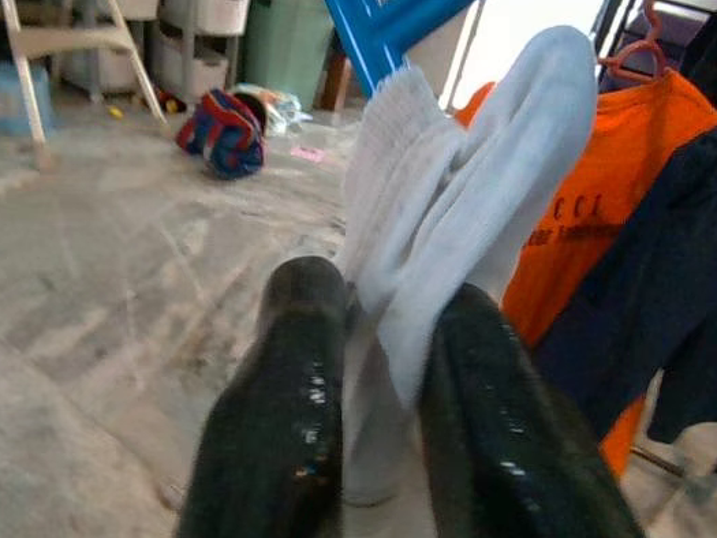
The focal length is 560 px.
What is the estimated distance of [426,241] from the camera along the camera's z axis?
0.084m

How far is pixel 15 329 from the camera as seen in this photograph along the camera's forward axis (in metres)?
1.081

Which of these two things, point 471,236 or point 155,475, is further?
point 155,475

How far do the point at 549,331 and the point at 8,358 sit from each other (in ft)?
3.155

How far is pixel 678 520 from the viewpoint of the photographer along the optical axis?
1130mm

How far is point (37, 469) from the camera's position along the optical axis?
34.15 inches

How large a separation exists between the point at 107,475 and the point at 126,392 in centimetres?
17.4

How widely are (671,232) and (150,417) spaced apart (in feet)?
2.861

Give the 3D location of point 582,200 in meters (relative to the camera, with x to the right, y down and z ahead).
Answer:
(0.281, -0.087, 0.698)

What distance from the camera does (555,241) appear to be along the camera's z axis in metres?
0.718

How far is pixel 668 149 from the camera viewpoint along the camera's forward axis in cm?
70.0

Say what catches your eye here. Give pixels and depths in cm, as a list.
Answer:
- white cloth [471,202]: 8.2 cm

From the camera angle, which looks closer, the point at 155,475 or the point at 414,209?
the point at 414,209

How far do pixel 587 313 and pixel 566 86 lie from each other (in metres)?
0.627

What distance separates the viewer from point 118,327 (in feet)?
3.795

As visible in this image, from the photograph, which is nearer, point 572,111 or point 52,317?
point 572,111

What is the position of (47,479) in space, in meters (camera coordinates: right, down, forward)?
(-0.492, 0.333, 0.858)

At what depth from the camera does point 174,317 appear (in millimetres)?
1227
